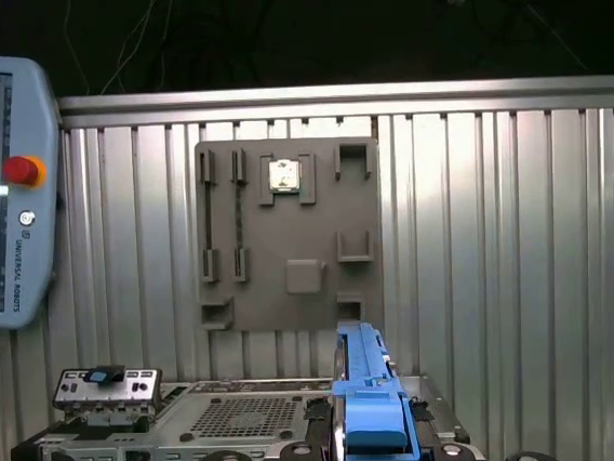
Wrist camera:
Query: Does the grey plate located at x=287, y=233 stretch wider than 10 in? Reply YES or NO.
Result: NO
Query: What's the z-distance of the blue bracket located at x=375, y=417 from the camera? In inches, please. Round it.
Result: 5
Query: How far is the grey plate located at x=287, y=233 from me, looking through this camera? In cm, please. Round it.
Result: 49
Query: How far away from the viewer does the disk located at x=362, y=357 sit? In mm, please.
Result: 194
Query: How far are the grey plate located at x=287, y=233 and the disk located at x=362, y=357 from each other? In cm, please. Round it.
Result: 31
